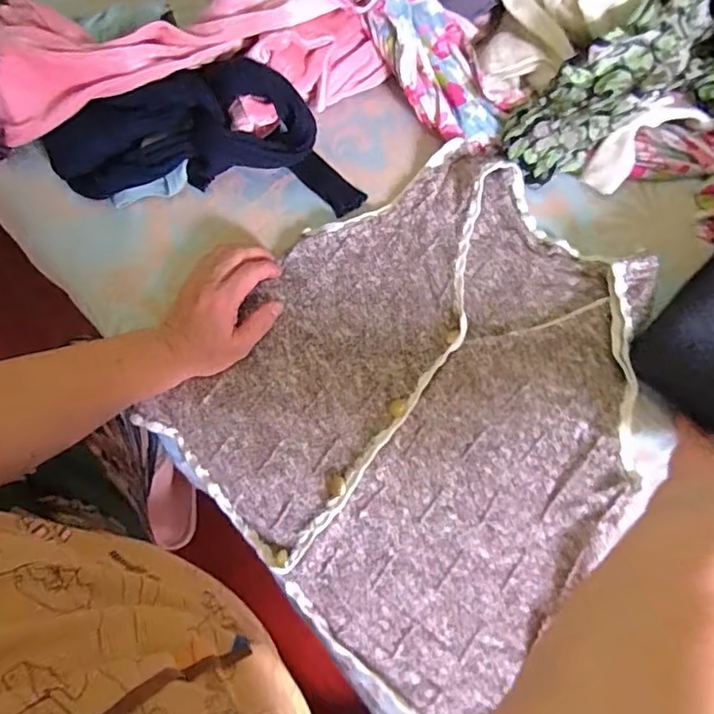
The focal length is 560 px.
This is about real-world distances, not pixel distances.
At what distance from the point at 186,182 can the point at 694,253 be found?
54.3 cm

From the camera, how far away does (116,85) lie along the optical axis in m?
0.529

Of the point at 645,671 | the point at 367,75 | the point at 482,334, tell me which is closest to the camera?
the point at 645,671

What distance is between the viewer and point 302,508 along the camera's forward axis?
0.513m

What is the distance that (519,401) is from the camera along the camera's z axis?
53.8 cm

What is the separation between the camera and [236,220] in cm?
59.1

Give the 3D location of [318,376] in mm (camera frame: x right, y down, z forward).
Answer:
(-40, 16, 537)

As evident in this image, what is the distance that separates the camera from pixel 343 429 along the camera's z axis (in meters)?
0.525

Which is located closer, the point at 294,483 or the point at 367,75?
the point at 294,483

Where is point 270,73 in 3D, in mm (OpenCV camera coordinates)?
(-89, -286, 532)

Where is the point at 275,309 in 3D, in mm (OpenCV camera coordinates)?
(-84, -50, 550)

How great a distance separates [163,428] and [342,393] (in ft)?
0.646

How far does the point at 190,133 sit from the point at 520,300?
0.381 m

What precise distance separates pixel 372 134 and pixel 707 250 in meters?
0.374

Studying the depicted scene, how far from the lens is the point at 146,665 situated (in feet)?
0.927

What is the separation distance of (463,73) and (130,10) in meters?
0.373

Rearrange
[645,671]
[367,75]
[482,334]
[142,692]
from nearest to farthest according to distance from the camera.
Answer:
[142,692] → [645,671] → [482,334] → [367,75]

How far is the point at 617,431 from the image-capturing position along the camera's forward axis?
1.741 feet

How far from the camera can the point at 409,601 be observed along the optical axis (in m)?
0.491

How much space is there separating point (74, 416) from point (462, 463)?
0.338m

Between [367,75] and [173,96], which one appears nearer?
[173,96]

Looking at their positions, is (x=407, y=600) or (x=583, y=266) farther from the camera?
(x=583, y=266)

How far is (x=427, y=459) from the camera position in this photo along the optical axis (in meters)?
0.518
